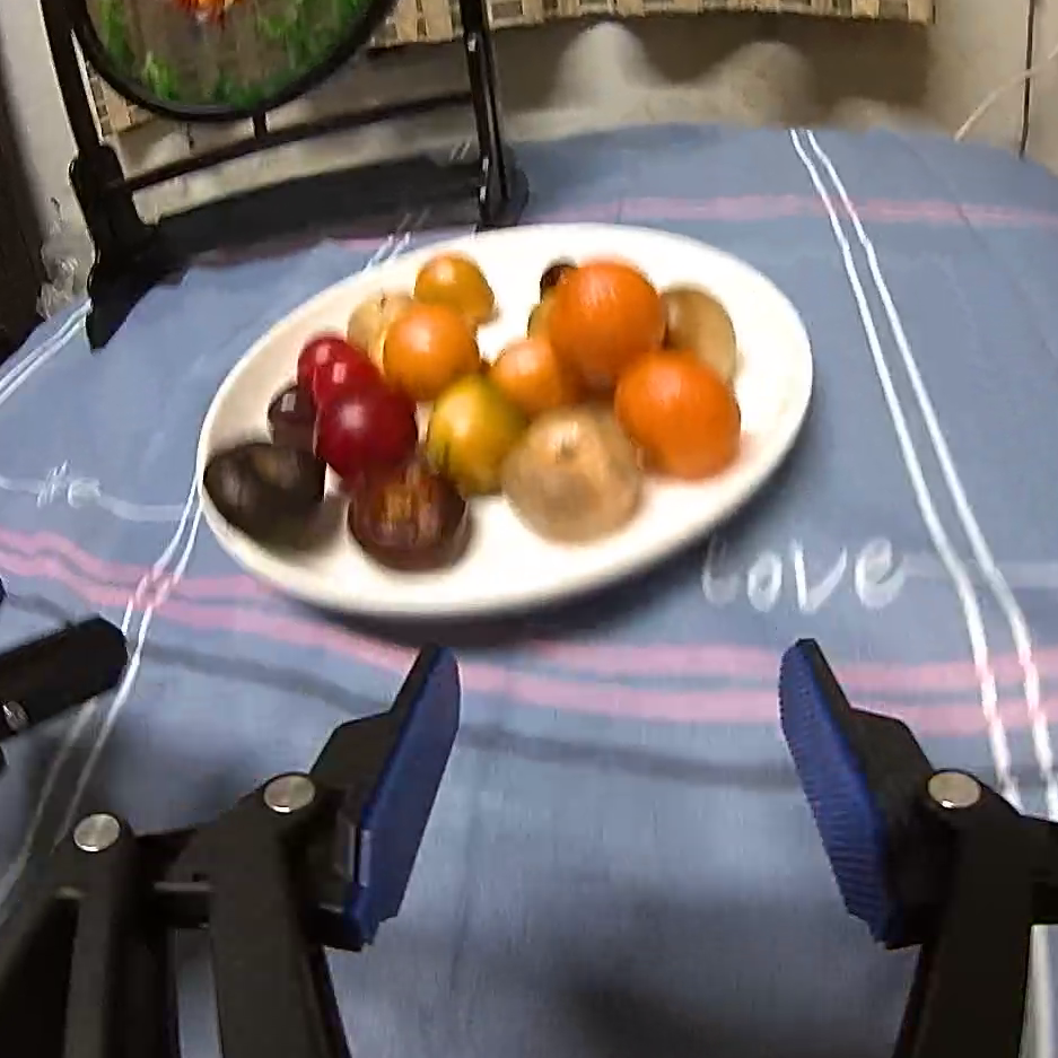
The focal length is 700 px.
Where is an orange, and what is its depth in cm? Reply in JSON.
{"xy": [673, 403], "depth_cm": 22.4}
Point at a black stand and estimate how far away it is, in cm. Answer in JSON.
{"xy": [139, 255], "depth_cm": 45.5}
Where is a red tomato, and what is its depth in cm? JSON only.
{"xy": [365, 429], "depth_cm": 23.3}
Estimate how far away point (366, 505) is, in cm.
21.9
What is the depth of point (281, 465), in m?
0.215
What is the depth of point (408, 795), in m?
0.085
